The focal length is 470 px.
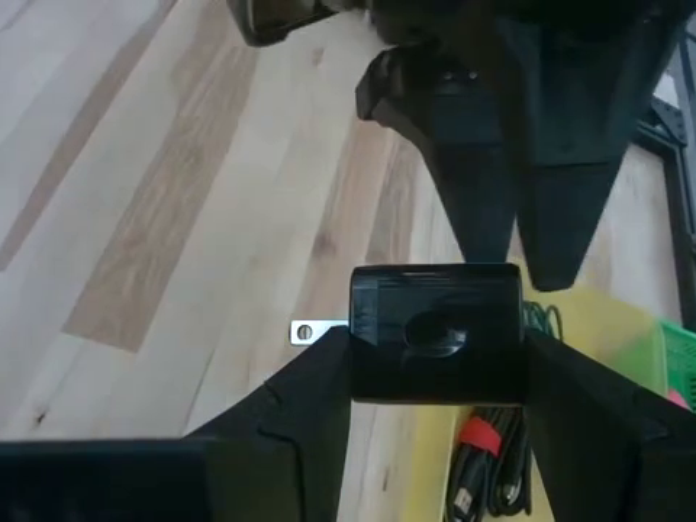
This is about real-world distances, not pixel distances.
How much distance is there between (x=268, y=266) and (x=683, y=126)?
0.583m

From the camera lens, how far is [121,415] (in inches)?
11.70

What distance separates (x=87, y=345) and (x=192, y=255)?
8.6 centimetres

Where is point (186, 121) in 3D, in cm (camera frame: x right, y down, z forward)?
(-12.8, -11.2, 39.0)

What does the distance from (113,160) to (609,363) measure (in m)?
0.445

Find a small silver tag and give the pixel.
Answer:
(305, 332)

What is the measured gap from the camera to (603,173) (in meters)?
0.117

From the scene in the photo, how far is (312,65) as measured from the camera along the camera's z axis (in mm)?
454

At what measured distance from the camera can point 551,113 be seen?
0.112 meters

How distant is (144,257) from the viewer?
13.30 inches

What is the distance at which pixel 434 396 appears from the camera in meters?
0.100

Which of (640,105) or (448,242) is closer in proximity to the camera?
(640,105)

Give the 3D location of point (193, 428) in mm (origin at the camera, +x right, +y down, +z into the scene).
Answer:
(-97, 106, 306)

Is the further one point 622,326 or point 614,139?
point 622,326

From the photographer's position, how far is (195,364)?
32.1cm

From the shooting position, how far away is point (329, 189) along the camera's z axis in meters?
0.406

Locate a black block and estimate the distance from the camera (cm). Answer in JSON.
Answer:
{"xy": [435, 311], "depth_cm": 10.2}

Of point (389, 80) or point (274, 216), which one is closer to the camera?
point (389, 80)

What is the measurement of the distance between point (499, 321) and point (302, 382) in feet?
0.152
